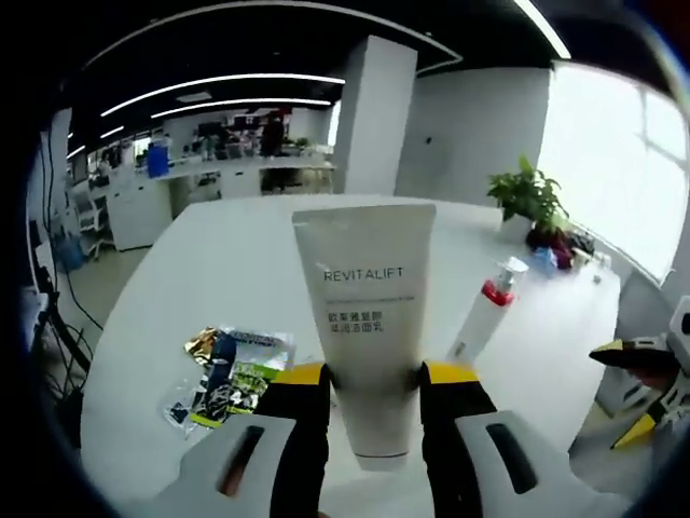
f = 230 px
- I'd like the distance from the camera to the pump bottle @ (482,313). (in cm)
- 24.4 cm
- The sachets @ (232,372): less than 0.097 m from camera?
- no
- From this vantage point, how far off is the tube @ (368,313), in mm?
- 89 mm
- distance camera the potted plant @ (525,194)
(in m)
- 0.743 m
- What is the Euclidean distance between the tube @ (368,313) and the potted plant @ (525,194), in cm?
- 97.3 cm
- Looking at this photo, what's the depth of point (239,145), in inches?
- 102.8 in
